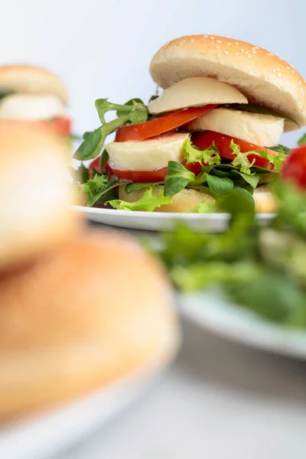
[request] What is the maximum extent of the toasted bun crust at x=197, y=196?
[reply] around 10.4 cm
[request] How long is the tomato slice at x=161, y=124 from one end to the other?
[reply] around 7.3 cm
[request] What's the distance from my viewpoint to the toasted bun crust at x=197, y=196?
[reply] around 54.3 cm
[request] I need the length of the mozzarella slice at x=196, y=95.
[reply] around 6.2 cm
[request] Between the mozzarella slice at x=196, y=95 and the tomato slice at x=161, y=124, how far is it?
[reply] around 3.2 cm
